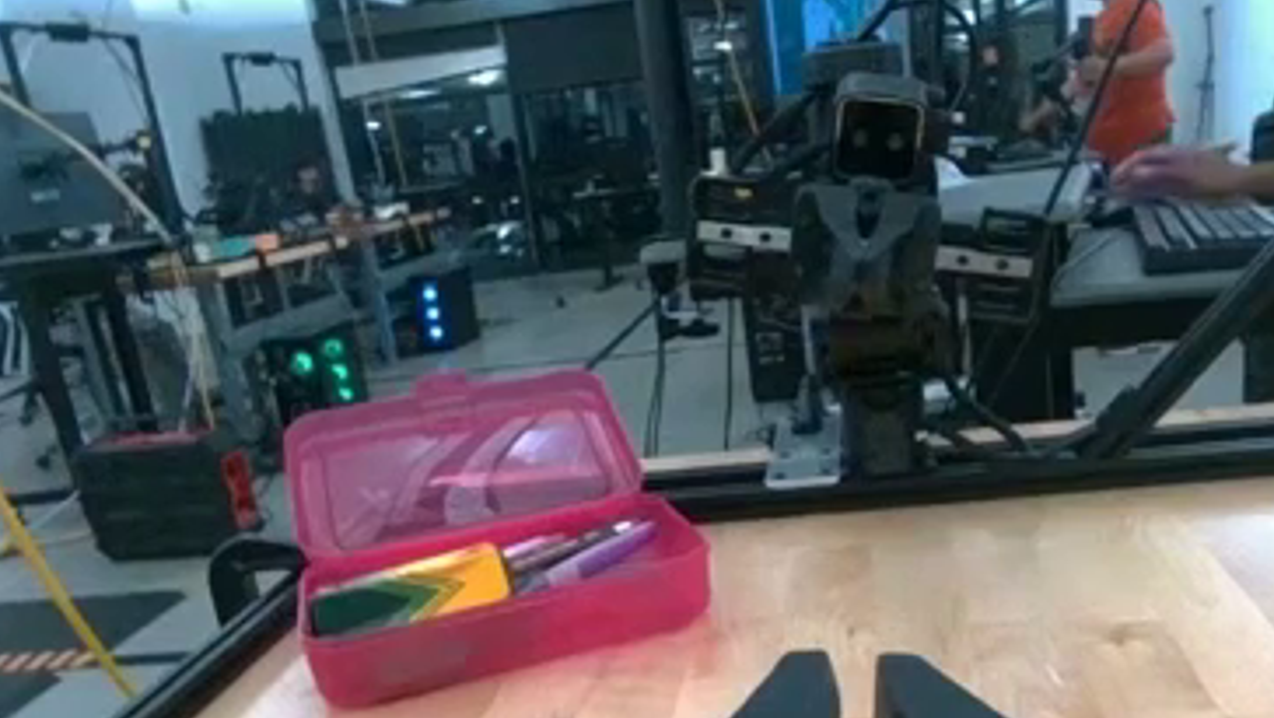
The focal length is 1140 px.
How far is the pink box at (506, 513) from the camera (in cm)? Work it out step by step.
Actual size ≈ 20.2 cm
Edges: (308, 563), (641, 480)
Apparent size = √((641 - 308)² + (563 - 480)²) = 343 px
Distance from the camera = focal length · actual size / apparent size = 1140 · 20.2 / 343 = 67.1 cm
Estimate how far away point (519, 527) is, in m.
0.69
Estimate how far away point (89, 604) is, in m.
3.25
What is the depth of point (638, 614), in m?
0.60
